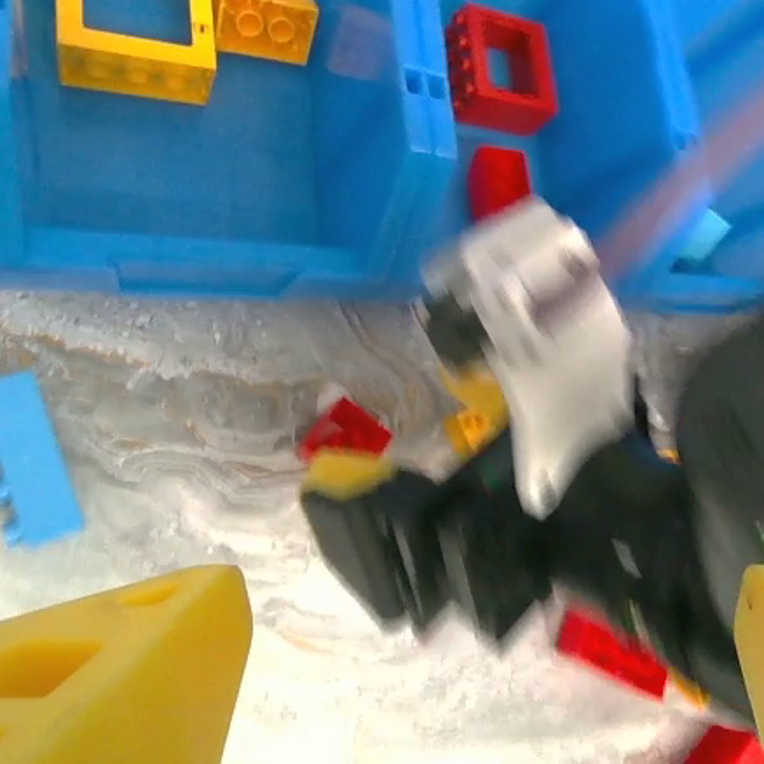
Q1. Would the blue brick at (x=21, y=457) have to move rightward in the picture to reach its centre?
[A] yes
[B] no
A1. A

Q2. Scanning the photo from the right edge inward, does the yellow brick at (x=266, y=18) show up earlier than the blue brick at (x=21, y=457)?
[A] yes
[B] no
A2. A

